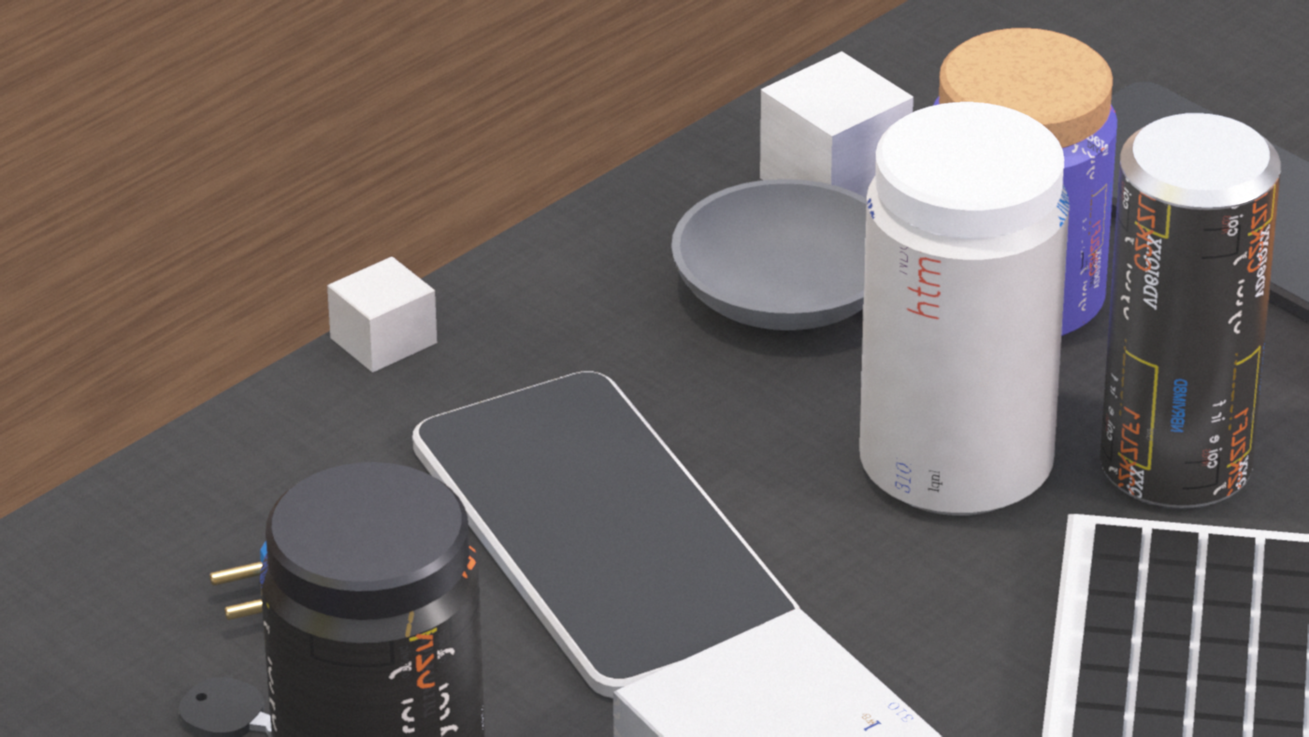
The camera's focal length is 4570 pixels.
depth of the phone located at column 599, row 527
Roughly is fine.

1.6 m.

How far does the block located at column 828, row 123 lie from the point of view of this shot? Roughly is fine.

1.7 m.

how far apart the jar located at column 371, row 607 and point column 1081, row 597
Roughly is fine.

0.3 m.

Please estimate how far the phone located at column 599, row 527 lies from the can located at column 1188, row 310. Roughly is fine.

0.2 m.

Compare the depth of point column 611, row 1 and the can located at column 1188, row 310; which is closer to the camera?

The can located at column 1188, row 310.

Point column 1282, row 180 or the jar located at column 371, row 607: which one is nearer the camera?

The jar located at column 371, row 607.

